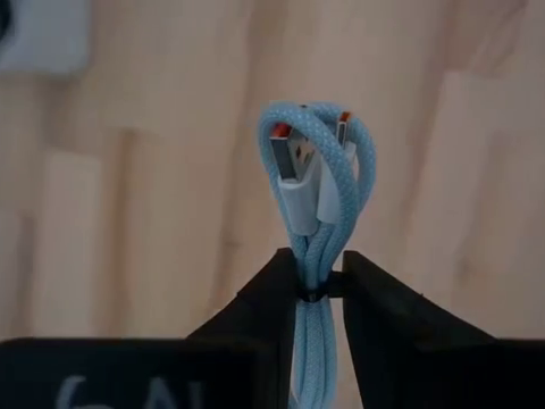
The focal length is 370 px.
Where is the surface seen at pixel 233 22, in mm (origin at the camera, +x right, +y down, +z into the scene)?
(-26, -121, 246)

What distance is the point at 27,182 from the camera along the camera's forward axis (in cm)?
26.0

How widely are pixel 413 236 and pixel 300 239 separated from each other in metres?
0.213

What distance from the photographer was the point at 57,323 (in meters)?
0.279

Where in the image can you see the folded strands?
(313, 267)

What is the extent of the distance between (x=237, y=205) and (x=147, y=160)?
0.070 meters

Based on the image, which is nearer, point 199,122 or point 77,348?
point 77,348

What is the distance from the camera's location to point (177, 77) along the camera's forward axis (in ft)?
0.825

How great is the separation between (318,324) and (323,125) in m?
0.052

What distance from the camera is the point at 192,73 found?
0.823 feet

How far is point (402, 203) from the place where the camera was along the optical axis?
27.4cm

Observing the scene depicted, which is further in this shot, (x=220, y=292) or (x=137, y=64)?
(x=220, y=292)

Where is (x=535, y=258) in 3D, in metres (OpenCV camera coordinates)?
(0.215, 0.044, 0.287)

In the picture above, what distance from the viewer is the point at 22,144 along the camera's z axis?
256 millimetres

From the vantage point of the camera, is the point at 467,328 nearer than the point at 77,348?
No

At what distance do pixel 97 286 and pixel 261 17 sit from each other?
22.4 centimetres

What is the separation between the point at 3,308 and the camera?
0.275 metres

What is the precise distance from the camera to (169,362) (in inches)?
1.34
